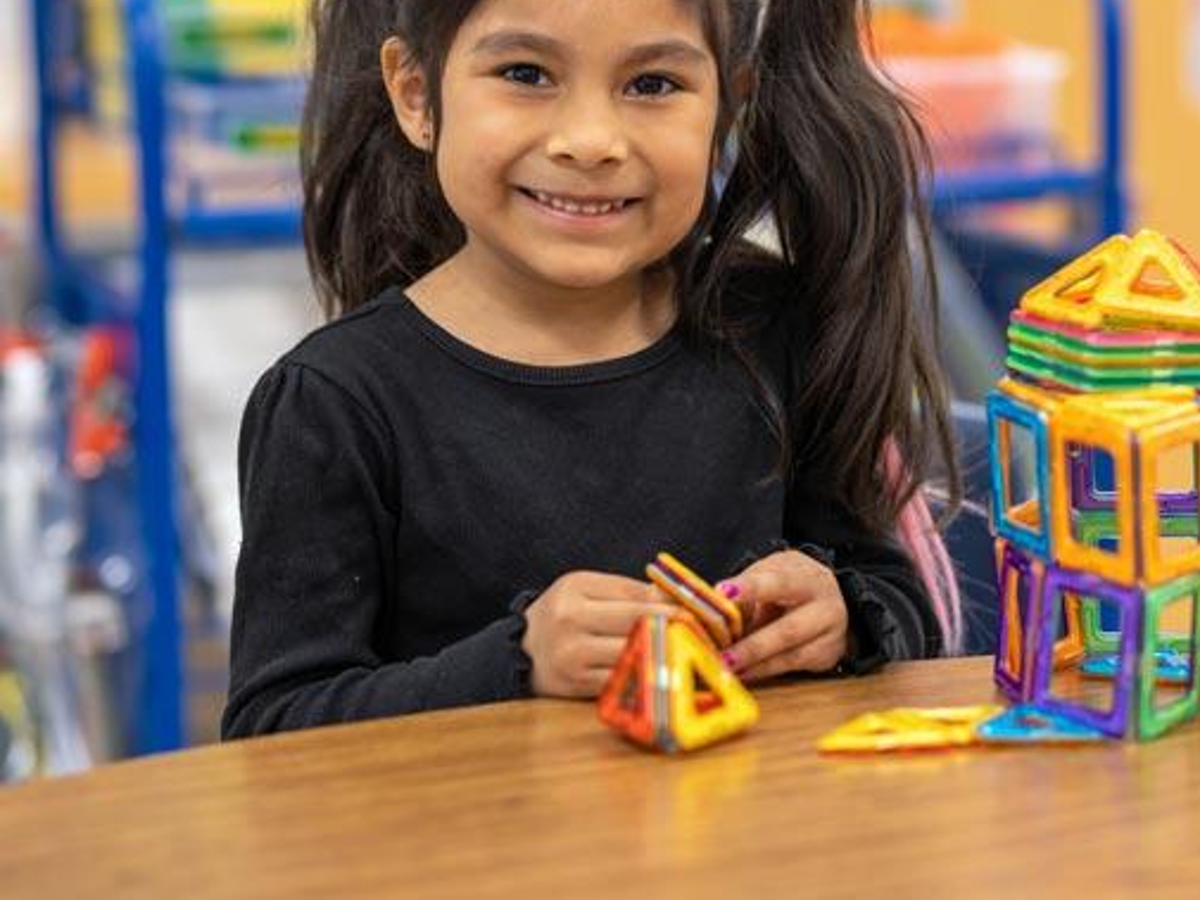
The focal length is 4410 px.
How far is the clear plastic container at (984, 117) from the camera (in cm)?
344.0
